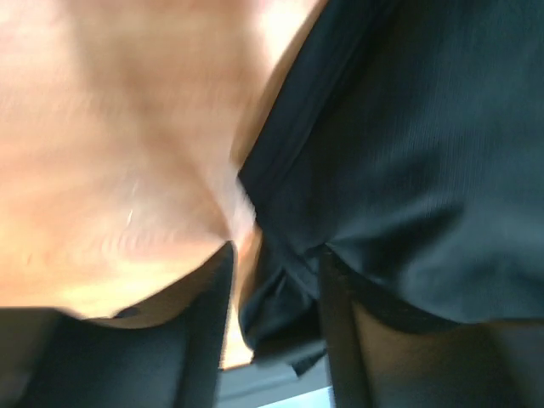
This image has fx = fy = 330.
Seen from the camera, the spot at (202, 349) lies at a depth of 9.0 cm.
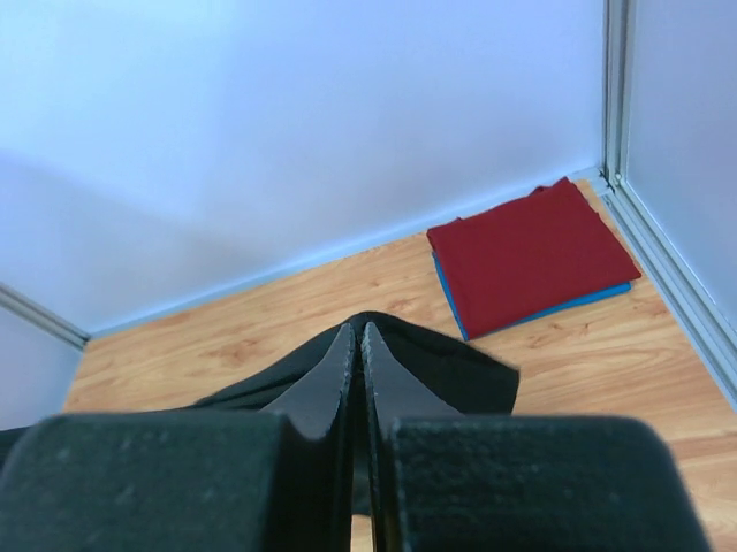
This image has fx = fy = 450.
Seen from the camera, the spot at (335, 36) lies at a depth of 59.5 cm.
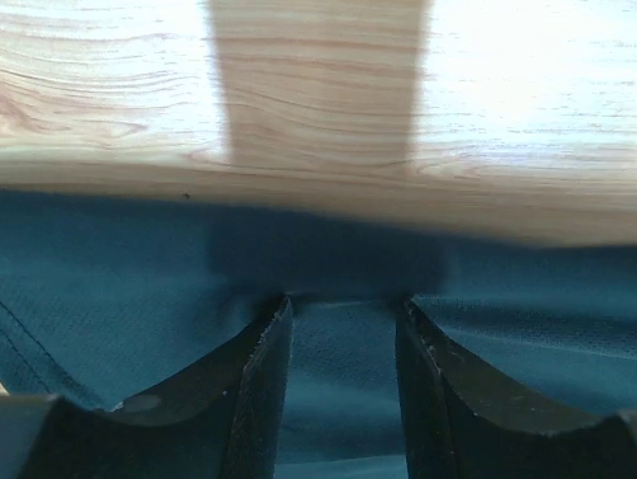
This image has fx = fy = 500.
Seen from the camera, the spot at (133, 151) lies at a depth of 11.5 cm.
